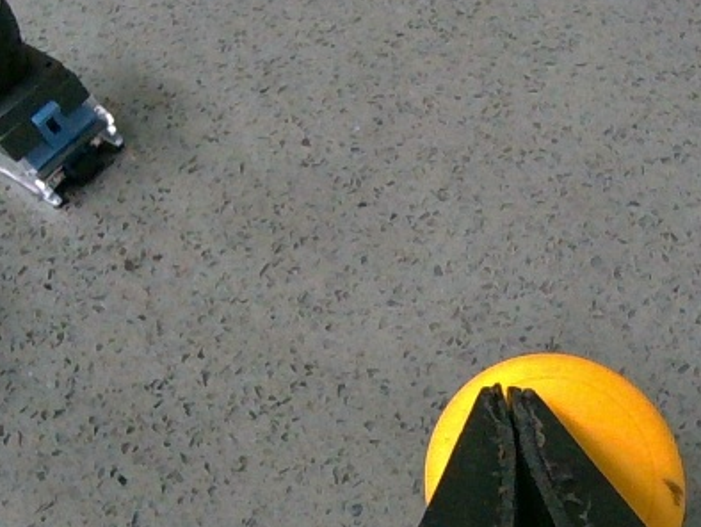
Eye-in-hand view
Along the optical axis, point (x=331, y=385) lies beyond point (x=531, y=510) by 12 centimetres.
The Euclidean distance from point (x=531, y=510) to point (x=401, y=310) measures 12 centimetres.
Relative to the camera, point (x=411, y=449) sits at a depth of 18 centimetres.
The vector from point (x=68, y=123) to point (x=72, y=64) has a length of 6 centimetres.
